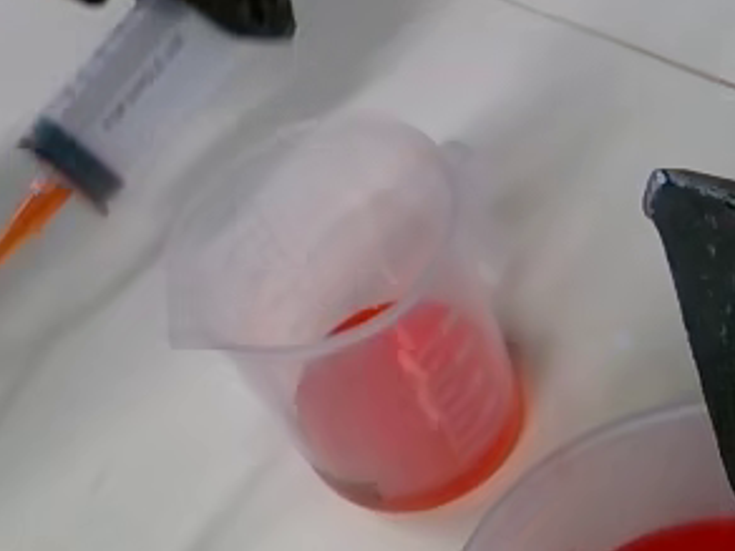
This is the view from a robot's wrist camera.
Query: Estimate the real-world distance between pixel [310, 134] and the syringe at [164, 59]. In m, please. Return JSON.
Result: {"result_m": 0.064}
Query: the depth at pixel [212, 16] (m)? Return JSON.
Result: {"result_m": 0.292}
Query: At what distance from the camera does the syringe at [164, 59] appear (m)? Return JSON.
Result: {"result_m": 0.298}
Query: Looking at this photo, what's the depth of pixel [310, 134] (m)? Return JSON.
Result: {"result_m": 0.266}
Query: Which object, pixel [552, 189] or pixel [451, 56], has more distance to the camera? Return JSON.
Result: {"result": "pixel [451, 56]"}
Query: Range to pixel [56, 532] (m)? Return JSON.
Result: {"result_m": 0.320}
